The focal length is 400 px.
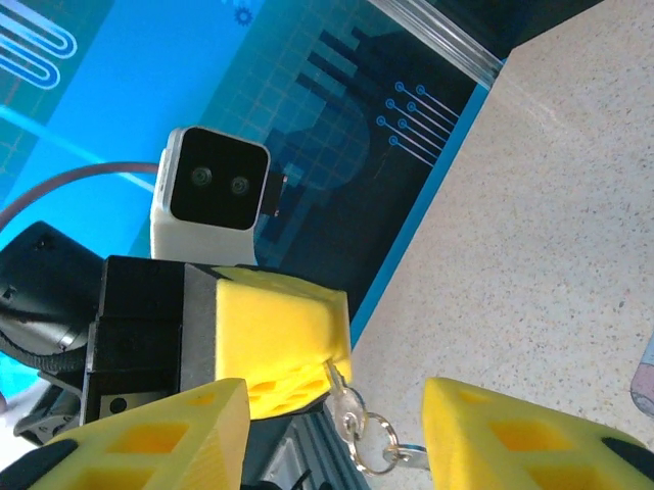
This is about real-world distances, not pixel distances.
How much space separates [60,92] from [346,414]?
71.7 cm

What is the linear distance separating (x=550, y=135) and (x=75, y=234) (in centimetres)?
71.1

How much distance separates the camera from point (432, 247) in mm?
621

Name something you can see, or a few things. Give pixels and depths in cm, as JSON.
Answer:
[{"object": "key", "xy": [347, 408], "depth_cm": 10.5}]

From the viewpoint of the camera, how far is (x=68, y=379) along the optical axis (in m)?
0.217

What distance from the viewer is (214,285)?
125 mm

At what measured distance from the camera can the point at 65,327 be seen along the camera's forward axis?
0.202m

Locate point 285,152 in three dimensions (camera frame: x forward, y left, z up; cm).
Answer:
(71.3, 7.6, 17.2)

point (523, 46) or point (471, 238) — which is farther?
point (523, 46)

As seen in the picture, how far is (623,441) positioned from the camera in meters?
0.063

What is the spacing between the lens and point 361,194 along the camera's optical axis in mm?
756

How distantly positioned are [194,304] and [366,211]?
0.643m

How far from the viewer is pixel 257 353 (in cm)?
11.4

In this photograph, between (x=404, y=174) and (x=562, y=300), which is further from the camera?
(x=404, y=174)

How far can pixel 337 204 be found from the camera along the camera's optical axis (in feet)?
2.452

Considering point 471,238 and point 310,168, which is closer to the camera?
point 471,238

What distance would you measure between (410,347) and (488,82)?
1.810ft

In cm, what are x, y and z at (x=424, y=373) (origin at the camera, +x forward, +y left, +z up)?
(48.8, -11.7, -15.2)
